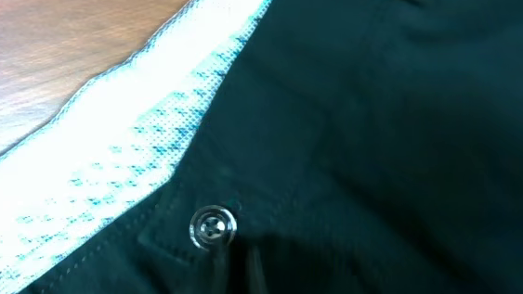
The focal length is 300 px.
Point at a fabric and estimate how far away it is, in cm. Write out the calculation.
Pixel: (84, 168)
Edge pixels: (72, 98), (149, 193)
Span in the image = √((149 − 72)² + (193 − 98)²) = 122 px
Physical span ≈ 4.6 cm
Depth = focal length × physical span / span in the image = 300 × 4.6 / 122 = 11.3 cm
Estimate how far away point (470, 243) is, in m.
0.120
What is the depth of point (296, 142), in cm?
12.2
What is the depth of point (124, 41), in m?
0.116
